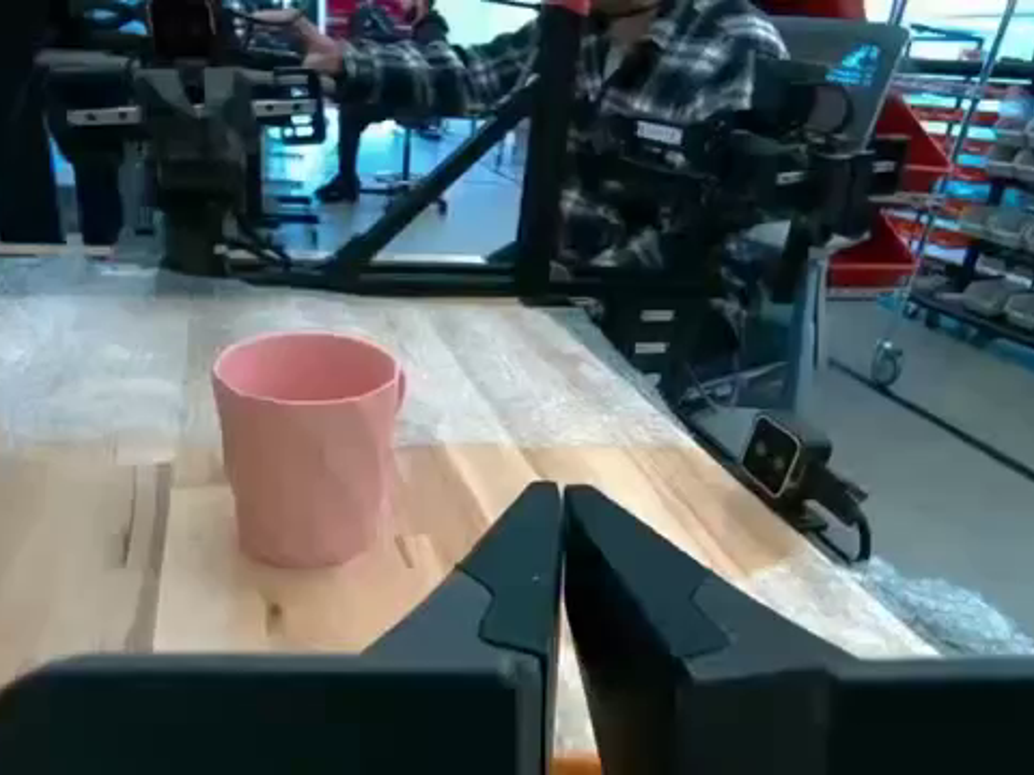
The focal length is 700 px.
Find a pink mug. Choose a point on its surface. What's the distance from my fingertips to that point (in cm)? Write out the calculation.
Where the fingertips would meet: pixel (568, 517), depth ≈ 11.0 cm
Pink mug: pixel (313, 494), depth ≈ 32.8 cm
Ahead = object depth − fingertip depth = 32.8 − 11.0 = 21.8 cm
Right of the fingertips ≈ -9.9 cm
Down from the fingertips ≈ 2.7 cm
Distance = √(ahead² + right² + down²) = √(21.8² + (-9.9)² + 2.7²) = 24.1 cm
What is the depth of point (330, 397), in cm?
37.3
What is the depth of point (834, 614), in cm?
34.9
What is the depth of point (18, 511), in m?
0.352
